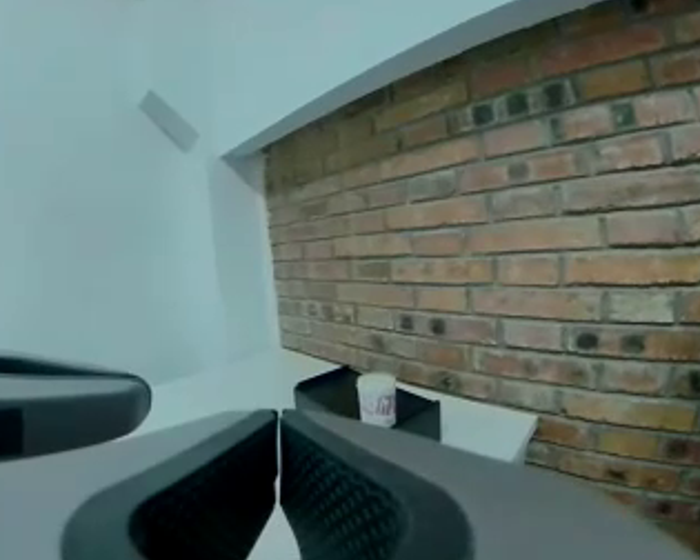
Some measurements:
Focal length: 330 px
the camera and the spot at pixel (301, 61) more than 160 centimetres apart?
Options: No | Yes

No

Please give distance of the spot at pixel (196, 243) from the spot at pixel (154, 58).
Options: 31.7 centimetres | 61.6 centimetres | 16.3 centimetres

61.6 centimetres

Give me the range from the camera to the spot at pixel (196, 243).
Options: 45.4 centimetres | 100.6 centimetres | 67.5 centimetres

100.6 centimetres

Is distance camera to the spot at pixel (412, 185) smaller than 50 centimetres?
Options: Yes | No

No

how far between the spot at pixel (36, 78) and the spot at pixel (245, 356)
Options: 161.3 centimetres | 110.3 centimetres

110.3 centimetres

